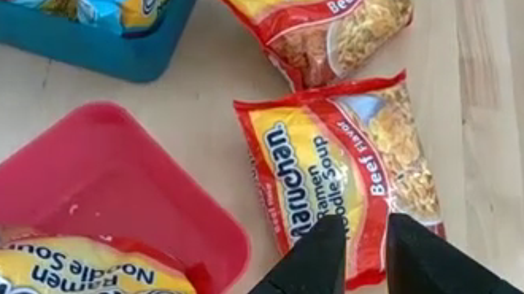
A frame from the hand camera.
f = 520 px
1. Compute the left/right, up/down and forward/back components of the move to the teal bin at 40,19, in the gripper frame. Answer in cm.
Shift 17.5 cm left, 2.1 cm up and 21.6 cm forward.
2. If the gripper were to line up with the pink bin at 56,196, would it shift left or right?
Left, I think.
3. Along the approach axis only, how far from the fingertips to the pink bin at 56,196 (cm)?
Roughly 18.2 cm ahead of the tips.
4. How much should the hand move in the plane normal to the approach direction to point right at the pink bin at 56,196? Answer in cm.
To line the gripper up with the pink bin at 56,196 in its own frame, it should move 16.6 cm left and 7.9 cm down.
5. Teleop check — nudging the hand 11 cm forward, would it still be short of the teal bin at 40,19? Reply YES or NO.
YES
